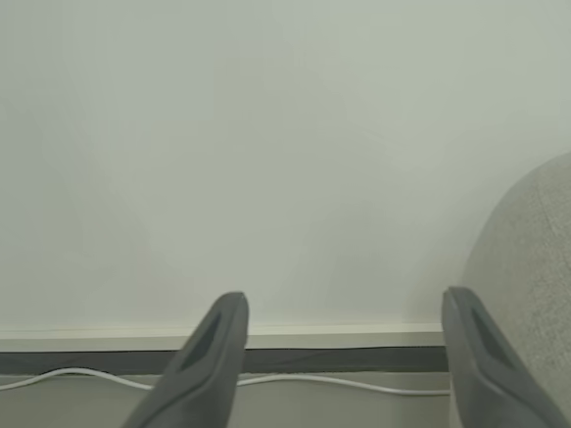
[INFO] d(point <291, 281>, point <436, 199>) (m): 0.190
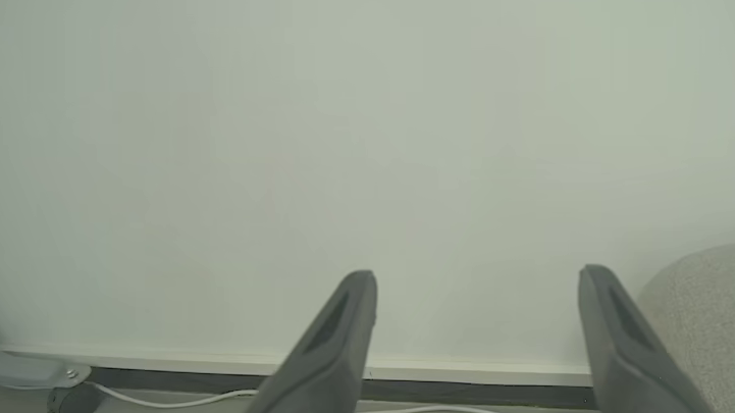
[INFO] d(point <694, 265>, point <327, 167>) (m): 0.384
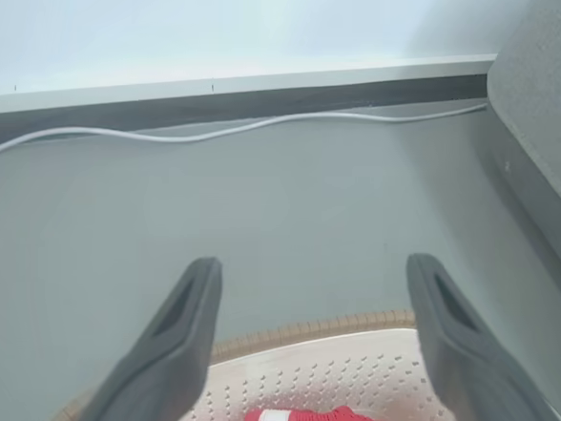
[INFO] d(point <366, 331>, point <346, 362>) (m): 0.034
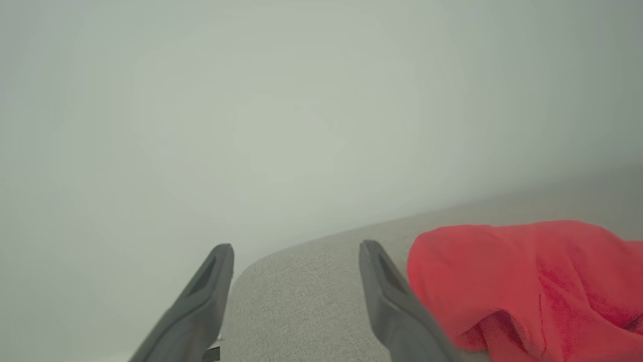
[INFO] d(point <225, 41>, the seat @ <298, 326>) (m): 0.398
